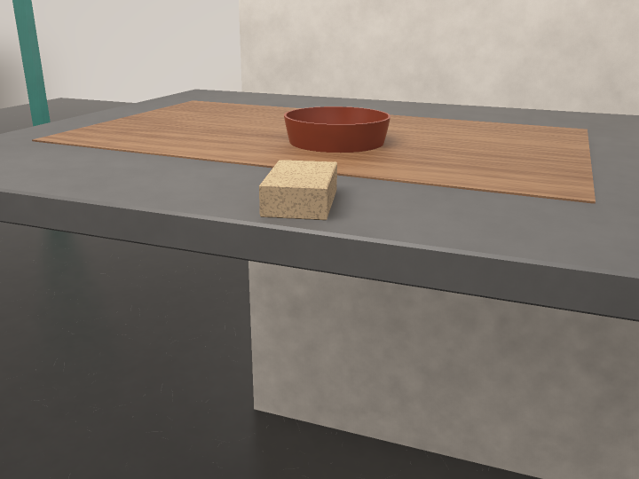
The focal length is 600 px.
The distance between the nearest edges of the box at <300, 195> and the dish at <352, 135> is 11.4 centimetres.
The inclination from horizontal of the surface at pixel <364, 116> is 80 deg.
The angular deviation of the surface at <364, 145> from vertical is 13 deg.
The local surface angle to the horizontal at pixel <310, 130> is 80 deg.
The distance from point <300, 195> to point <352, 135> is 19.1 centimetres.
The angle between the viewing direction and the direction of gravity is 69 deg.
